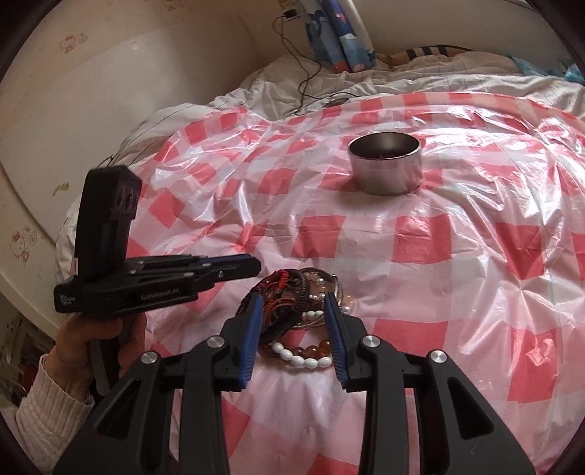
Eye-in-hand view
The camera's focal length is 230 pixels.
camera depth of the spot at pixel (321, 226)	0.250m.
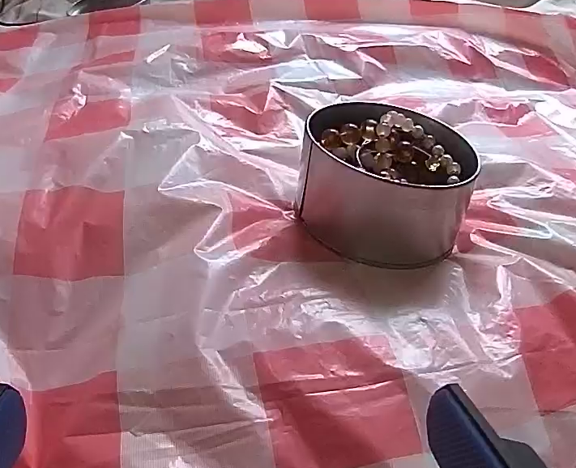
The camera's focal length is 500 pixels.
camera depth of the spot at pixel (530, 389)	0.190m.
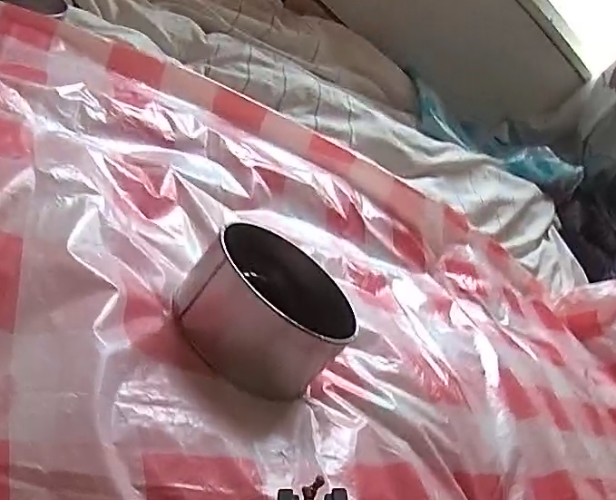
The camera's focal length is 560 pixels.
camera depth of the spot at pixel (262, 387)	0.293m.
